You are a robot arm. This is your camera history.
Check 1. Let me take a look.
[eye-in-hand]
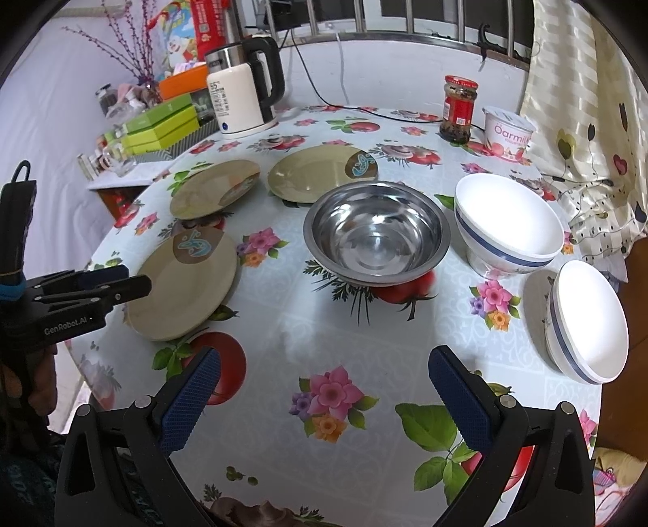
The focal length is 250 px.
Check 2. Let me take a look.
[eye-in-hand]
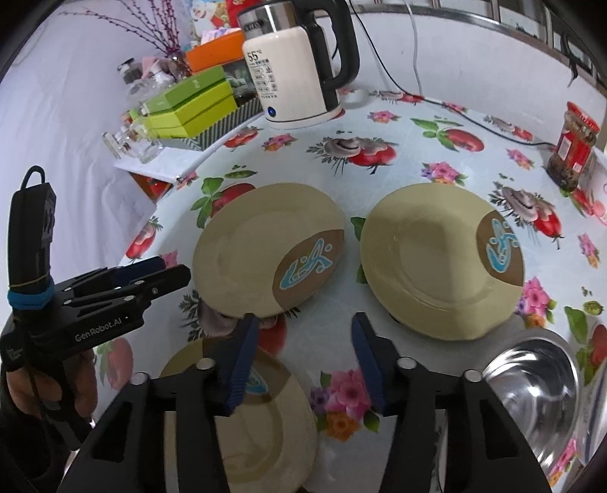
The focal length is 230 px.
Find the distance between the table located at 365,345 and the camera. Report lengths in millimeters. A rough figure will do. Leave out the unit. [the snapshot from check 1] 187
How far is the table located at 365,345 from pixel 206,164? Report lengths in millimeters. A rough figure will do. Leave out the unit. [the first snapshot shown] 455
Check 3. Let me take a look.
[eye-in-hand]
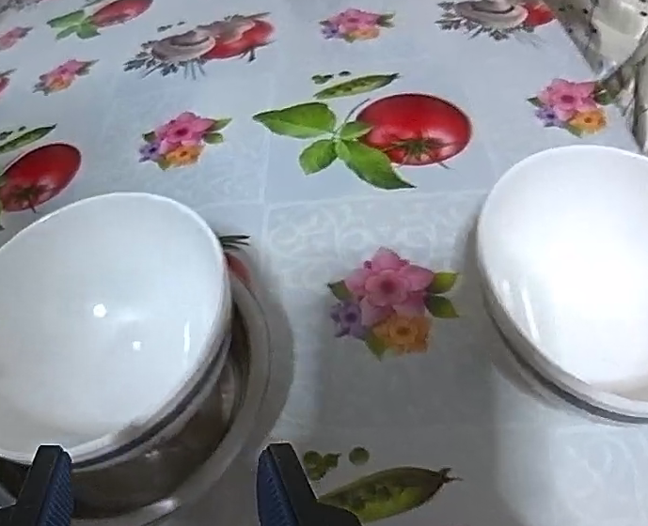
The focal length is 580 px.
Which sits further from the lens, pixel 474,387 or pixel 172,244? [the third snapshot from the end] pixel 172,244
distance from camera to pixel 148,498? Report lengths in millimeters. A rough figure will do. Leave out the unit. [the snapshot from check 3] 175
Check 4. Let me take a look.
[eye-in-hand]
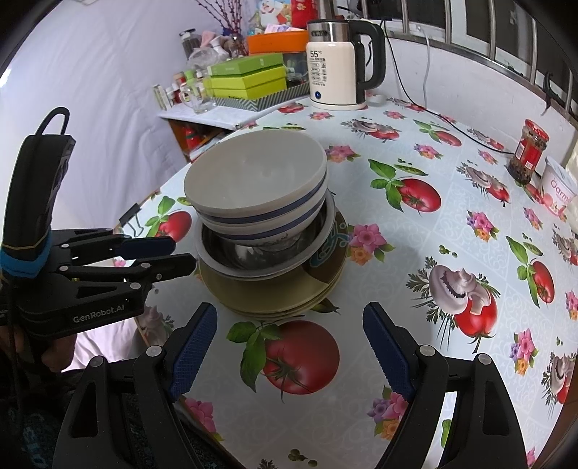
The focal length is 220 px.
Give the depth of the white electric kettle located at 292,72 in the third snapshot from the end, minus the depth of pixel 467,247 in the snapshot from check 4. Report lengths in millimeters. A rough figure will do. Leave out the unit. 66
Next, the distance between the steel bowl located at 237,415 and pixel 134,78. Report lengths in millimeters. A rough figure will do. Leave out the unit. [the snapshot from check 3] 310
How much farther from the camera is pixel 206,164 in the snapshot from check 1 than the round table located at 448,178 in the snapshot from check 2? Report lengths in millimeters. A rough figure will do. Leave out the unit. 207
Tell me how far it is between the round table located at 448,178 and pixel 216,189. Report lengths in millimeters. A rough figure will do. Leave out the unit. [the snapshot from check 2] 302
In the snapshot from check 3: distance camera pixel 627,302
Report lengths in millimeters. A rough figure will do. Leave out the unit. 218
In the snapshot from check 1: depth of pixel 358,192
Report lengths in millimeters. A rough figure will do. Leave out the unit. 246
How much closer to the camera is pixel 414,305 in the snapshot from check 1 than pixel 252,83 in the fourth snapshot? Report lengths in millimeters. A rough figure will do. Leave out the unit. 275
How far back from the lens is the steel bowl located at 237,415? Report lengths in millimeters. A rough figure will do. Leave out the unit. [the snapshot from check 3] 203
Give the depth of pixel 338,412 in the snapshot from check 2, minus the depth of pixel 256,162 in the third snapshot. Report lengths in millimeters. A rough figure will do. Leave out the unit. -192
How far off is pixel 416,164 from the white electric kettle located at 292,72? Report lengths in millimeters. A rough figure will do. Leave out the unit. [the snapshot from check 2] 227
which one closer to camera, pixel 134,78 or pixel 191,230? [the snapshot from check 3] pixel 191,230
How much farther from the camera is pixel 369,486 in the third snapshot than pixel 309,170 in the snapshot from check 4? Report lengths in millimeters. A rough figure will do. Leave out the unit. 51
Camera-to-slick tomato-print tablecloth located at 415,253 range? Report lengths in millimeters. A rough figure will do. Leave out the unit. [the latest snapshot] 213
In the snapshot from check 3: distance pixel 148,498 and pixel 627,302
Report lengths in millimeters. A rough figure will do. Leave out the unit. 200
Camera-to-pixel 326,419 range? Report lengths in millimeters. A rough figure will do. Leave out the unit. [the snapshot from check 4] 139
